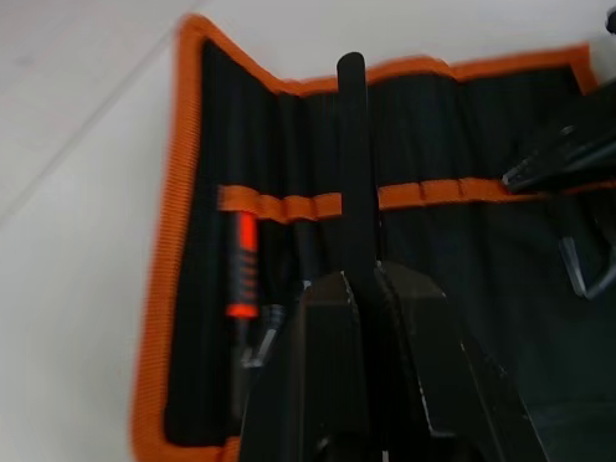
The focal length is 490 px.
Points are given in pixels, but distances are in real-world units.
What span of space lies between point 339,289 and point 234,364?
108 mm

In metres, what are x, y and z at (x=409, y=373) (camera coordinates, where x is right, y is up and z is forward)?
(0.013, -0.019, 0.064)

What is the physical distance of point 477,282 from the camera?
0.605 feet

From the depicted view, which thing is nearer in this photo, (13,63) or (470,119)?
(470,119)

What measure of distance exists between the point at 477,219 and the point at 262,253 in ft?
0.288

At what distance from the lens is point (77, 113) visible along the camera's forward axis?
0.264 m

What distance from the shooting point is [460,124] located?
0.712 feet

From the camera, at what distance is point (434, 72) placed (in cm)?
23.1

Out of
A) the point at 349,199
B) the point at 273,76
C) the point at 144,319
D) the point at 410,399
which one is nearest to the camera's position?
the point at 410,399

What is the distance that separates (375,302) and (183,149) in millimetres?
132

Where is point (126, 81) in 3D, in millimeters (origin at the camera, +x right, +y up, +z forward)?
(-99, 82, 268)

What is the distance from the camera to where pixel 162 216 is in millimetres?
185

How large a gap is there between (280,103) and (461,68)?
8.9cm

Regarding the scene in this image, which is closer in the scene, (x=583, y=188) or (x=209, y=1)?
(x=583, y=188)

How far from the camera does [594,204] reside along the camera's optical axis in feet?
0.633

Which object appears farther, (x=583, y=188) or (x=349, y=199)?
(x=583, y=188)

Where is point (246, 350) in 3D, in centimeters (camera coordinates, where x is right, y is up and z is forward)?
(-2.2, -4.3, 17.7)

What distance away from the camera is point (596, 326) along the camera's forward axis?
0.174 metres

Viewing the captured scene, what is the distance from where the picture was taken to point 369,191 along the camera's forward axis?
10.9 cm

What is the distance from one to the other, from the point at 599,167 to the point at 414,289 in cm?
14.3

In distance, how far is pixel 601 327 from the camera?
173 mm

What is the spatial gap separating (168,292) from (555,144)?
0.158 metres

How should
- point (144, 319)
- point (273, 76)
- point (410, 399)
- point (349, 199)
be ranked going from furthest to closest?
point (273, 76), point (144, 319), point (349, 199), point (410, 399)
